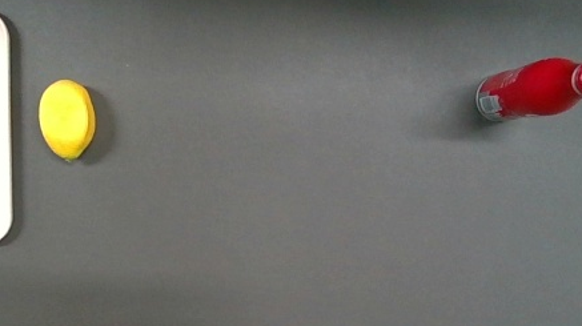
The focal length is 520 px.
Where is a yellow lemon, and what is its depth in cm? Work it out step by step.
Location: (68, 120)
Endpoints: (67, 80), (67, 159)
Apparent size = 159 - 80 = 79 px
Actual size ≈ 8.4 cm
Distance from the camera = focal length * actual size / apparent size = 520 * 8.4 / 79 = 55.3 cm
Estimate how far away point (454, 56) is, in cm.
57.5
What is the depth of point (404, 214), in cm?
59.9
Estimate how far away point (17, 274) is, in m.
0.611
